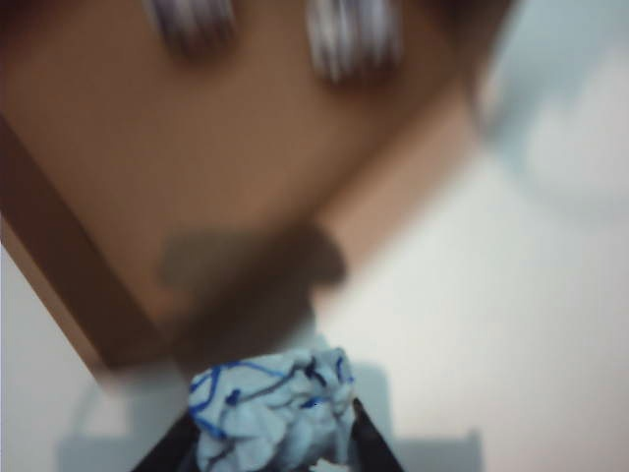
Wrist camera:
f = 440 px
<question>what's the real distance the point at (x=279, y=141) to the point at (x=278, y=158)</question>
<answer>0.3 inches</answer>
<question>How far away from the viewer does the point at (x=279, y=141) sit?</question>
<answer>8.4 inches</answer>
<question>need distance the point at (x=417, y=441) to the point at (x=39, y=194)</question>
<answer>7.8 inches</answer>
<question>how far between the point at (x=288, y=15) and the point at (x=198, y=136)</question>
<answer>2.9 inches</answer>
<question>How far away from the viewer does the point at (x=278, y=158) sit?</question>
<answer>8.4 inches</answer>
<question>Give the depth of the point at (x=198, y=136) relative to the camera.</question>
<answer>8.5 inches</answer>
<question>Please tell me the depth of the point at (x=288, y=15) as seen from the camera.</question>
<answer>8.6 inches</answer>
